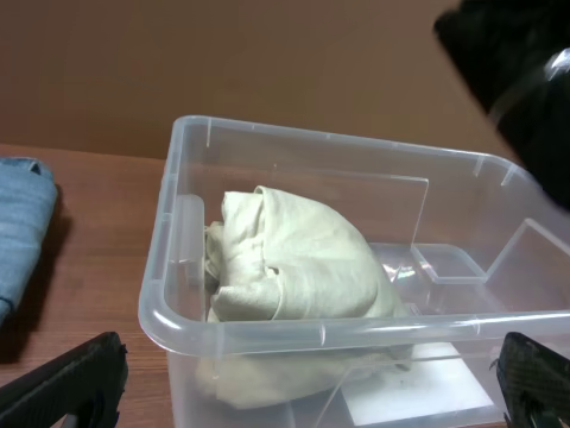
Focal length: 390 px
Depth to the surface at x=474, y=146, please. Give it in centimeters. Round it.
66
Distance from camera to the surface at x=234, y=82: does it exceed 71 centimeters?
no
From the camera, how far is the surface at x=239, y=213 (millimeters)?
350
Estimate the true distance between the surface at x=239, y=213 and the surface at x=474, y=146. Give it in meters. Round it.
0.50
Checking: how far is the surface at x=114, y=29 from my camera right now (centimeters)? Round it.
49
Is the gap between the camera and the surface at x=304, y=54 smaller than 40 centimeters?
no
